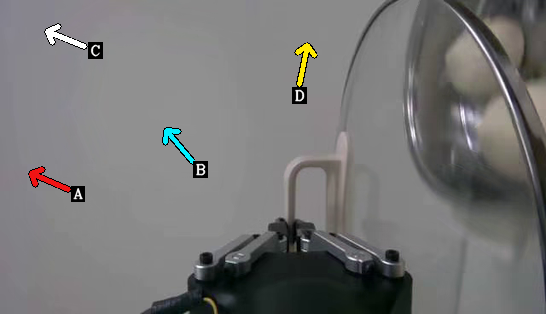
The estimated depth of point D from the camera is 53.4 cm.
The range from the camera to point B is 56.9 cm.
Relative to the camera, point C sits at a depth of 55.5 cm.
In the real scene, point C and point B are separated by 30.6 cm, point to point.
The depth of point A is 59.7 cm.
